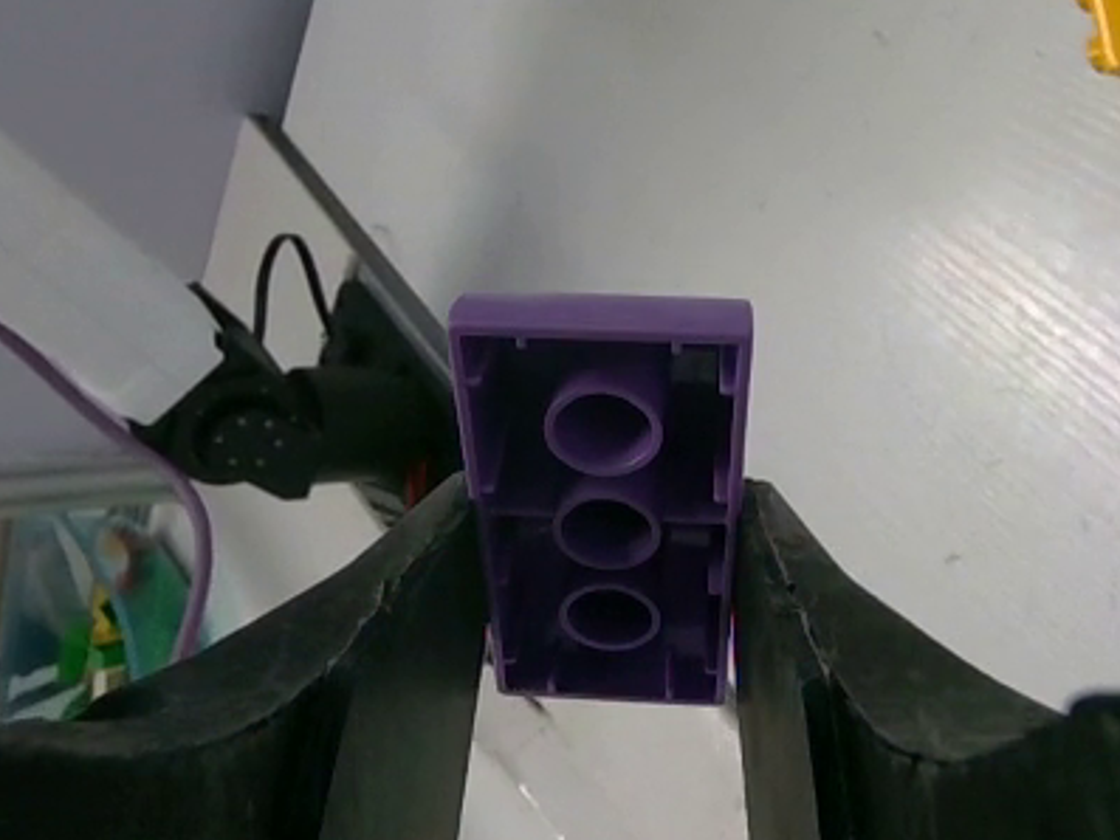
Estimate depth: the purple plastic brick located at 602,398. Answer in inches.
5.0 in, roughly.
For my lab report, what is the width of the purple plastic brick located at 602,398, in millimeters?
It's about 31 mm across.
